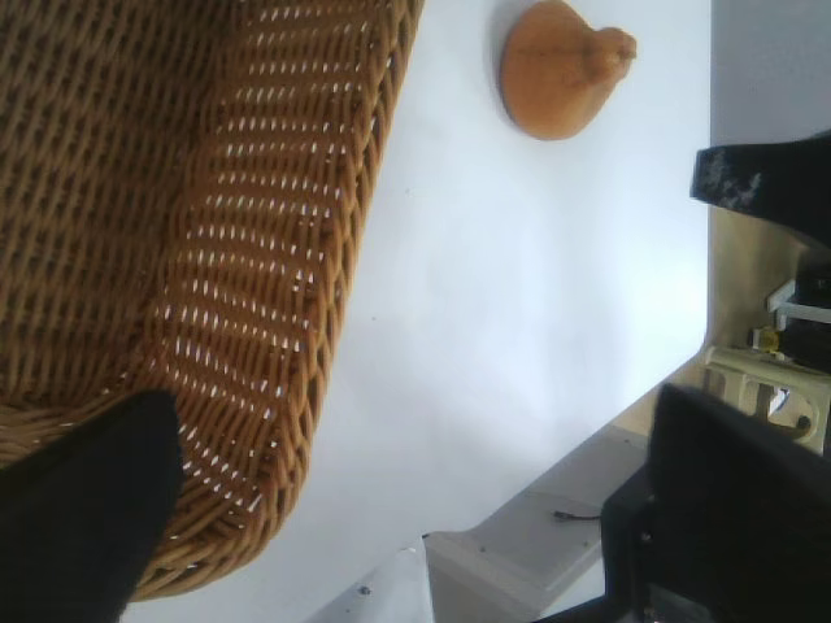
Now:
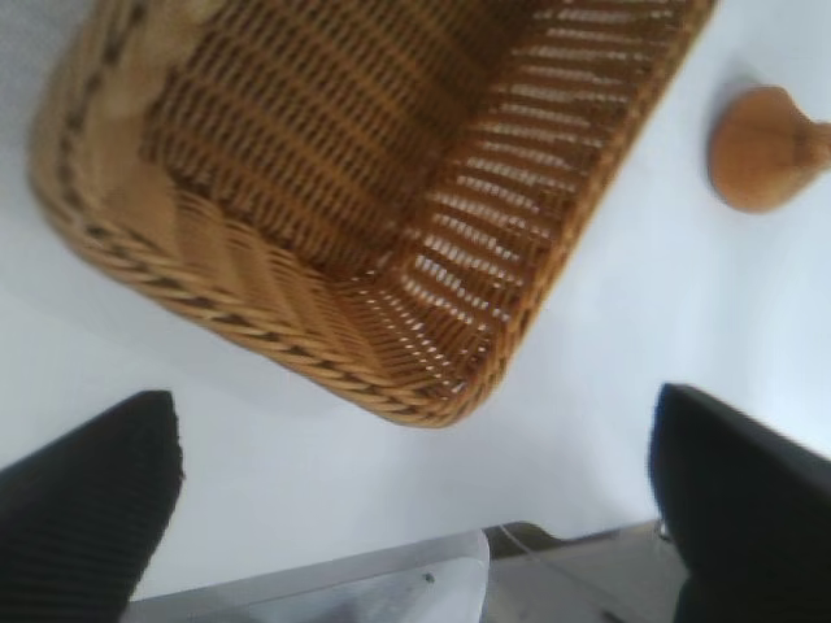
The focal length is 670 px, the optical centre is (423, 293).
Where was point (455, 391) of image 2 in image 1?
[251, 510]
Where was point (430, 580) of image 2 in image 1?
[366, 593]
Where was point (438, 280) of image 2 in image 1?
[205, 364]
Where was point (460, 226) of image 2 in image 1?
[213, 290]
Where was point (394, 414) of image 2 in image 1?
[173, 585]
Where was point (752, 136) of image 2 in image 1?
[538, 61]
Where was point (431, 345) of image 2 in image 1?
[213, 455]
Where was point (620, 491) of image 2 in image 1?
[516, 460]
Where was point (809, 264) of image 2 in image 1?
[637, 166]
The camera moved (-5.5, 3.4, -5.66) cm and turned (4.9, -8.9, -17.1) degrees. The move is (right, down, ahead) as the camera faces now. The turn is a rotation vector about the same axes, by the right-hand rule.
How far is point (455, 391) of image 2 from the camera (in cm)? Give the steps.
Same point in image 1: (251, 510)
Lens distortion: small
Without the rotation = (251, 510) rotated by (-4.9, 8.9, 17.1) degrees = (290, 520)
Parallax in x = 290 - 455 = -165 px
Pixels from centre = 290 - 423 = -133 px
Depth = (focal length * move right - pixels from centre * move ahead) / parallax = (670 * (-5.5) - (-133) * (-5.66)) / (-165) = (-3685 - 752.78) / (-165) = -4437.78 / (-165) = 26.9 cm
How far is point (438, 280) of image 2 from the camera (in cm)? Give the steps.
Same point in image 1: (205, 364)
Lens distortion: small
Without the rotation = (205, 364) rotated by (-4.9, 8.9, 17.1) degrees = (294, 367)
Parallax in x = 294 - 438 = -144 px
Pixels from centre = 294 - 423 = -129 px
Depth = (focal length * move right - pixels from centre * move ahead) / parallax = (670 * (-5.5) - (-129) * (-5.66)) / (-144) = (-3685 - 730.14) / (-144) = -4415.14 / (-144) = 30.7 cm
